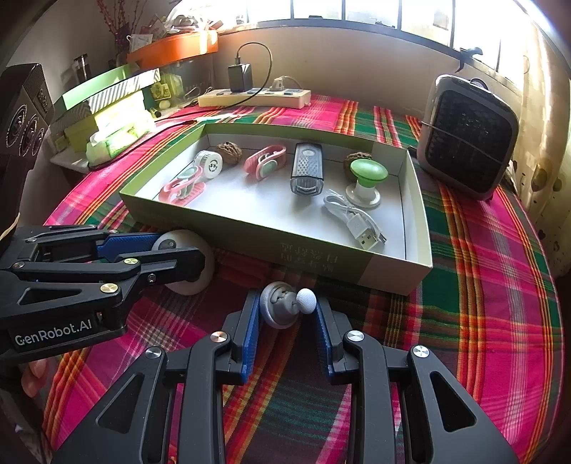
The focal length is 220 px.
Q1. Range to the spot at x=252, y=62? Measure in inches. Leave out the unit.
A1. 18.6

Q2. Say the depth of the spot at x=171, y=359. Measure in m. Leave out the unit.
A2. 0.066

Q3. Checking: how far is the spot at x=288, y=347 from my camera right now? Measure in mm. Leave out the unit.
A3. 112

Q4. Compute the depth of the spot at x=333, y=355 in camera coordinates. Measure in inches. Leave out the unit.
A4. 2.8

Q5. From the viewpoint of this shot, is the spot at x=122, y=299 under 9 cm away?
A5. yes

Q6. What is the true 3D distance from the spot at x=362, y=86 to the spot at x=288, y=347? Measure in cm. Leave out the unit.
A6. 58.3

